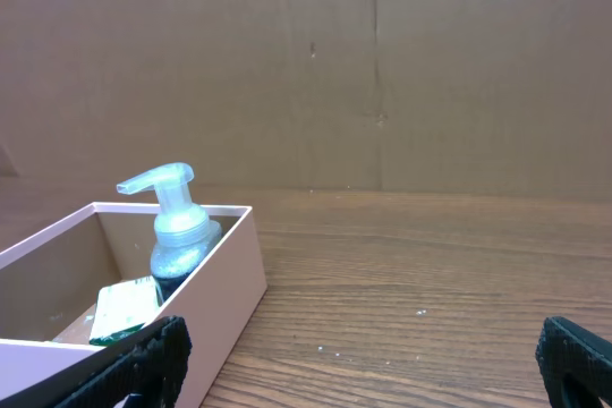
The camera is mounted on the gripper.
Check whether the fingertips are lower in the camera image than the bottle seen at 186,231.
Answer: yes
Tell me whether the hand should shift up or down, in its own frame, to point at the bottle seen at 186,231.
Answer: down
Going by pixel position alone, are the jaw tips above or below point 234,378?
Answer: above
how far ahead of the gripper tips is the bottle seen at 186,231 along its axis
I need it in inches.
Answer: 7.4in
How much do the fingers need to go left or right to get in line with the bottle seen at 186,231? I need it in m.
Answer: left 0.141m
